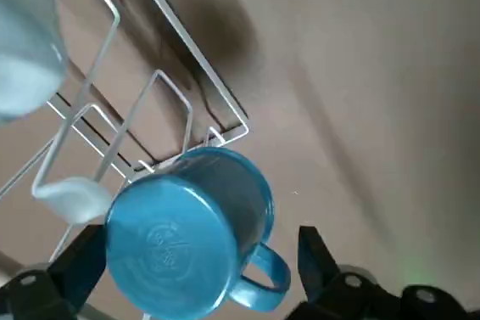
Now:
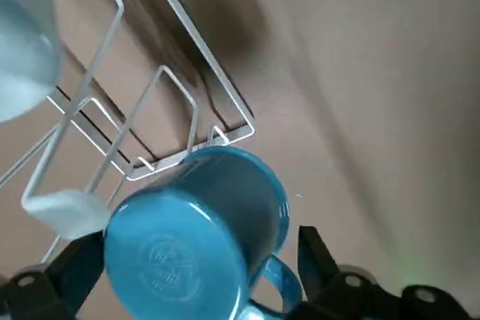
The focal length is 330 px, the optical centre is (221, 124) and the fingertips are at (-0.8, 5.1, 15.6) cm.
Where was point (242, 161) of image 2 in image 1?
[234, 161]
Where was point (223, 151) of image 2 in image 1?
[217, 151]
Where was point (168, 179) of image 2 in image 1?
[165, 171]
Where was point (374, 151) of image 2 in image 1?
[368, 150]
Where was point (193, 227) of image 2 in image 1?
[189, 211]
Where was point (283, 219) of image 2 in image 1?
[269, 212]
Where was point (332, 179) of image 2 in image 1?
[328, 178]
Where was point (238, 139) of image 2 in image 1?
[233, 139]
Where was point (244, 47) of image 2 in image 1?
[235, 51]
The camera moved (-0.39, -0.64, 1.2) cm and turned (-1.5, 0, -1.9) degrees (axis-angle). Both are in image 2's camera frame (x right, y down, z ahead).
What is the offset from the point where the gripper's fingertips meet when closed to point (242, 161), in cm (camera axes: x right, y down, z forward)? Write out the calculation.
Match in image 1: (234, 161)
Lens distortion: small
Without the rotation = (234, 161) rotated by (1.5, 0, 1.9) degrees = (233, 153)
Disparity in x = 233 - 242 = -9 px, too small to triangulate
Depth by eye ≈ 16.5 cm
Right of the camera = (x - centre x) * depth / focal length = (242 - 221) * 16.5 / 330 = 1.1 cm
Down from the camera = (y - centre y) * depth / focal length = (161 - 124) * 16.5 / 330 = 1.9 cm
From the fingertips = (right, down, depth) - fingertips = (1.1, 1.9, 16.5) - (-0.8, 5.1, 15.6) = (1.9, -3.2, 0.9) cm
Between the fingers? no
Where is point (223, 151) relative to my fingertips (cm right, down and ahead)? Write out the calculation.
Match in image 1: (217, 151)
Lens distortion: small
Without the rotation = (217, 151) rotated by (1.5, 0, 1.9) degrees = (216, 142)
Disparity in y = 142 - 151 = -9 px, too small to triangulate
Depth by eye ≈ 17.5 cm
Right of the camera = (x - centre x) * depth / focal length = (223 - 221) * 17.5 / 330 = 0.1 cm
Down from the camera = (y - centre y) * depth / focal length = (151 - 124) * 17.5 / 330 = 1.4 cm
From the fingertips = (right, down, depth) - fingertips = (0.1, 1.4, 17.5) - (-0.8, 5.1, 15.6) = (0.9, -3.7, 1.9) cm
Between the fingers? no
